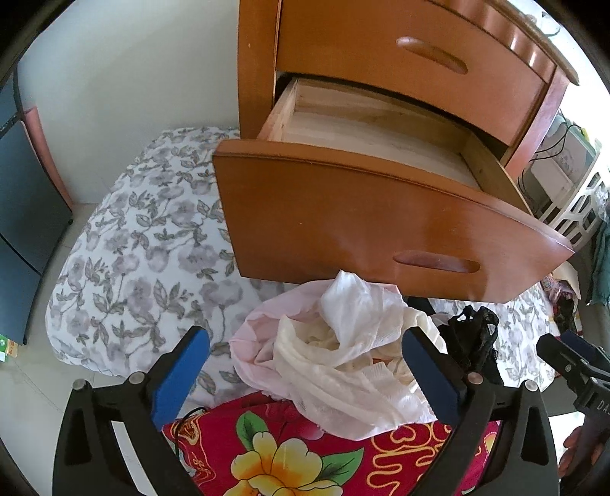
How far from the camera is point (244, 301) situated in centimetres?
34.3

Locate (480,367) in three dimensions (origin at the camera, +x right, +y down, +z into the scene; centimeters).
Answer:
(18.2, 10.9, 17.1)

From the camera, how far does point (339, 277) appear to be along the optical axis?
7.23 inches

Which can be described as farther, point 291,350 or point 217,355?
point 217,355

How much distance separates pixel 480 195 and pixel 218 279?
35.8 cm

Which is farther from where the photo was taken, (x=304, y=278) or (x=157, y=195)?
(x=157, y=195)

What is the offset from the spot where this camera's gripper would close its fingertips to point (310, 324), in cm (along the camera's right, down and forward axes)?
(0.5, 1.9, 6.8)

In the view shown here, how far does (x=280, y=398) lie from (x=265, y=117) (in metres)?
0.326

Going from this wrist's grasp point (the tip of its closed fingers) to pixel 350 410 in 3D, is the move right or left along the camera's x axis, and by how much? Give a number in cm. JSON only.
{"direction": "right", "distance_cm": 3.1}

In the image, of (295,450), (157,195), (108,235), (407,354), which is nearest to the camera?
(407,354)

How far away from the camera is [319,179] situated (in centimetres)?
12.6

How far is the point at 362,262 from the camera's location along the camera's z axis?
0.193 m

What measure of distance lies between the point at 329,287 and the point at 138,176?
595 millimetres

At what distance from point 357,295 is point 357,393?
0.075 metres

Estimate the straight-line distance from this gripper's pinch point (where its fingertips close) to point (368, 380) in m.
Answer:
0.063

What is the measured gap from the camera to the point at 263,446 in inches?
5.48

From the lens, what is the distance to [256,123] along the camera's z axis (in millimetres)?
272

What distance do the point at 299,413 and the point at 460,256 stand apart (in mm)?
187

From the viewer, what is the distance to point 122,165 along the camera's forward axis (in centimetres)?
73.8

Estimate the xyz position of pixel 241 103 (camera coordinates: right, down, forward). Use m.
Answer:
(-0.081, -0.207, 0.247)

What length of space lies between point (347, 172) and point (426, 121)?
0.357m

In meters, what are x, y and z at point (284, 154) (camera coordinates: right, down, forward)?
(-0.011, -0.057, 0.115)

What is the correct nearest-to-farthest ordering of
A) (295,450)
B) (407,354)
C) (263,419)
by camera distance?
(407,354), (295,450), (263,419)

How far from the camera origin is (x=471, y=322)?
0.216 meters

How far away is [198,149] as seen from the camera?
1.766 ft

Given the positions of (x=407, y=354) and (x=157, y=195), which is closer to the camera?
(x=407, y=354)

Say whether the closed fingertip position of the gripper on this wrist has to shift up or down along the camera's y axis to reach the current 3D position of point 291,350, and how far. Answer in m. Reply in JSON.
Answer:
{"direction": "down", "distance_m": 0.026}
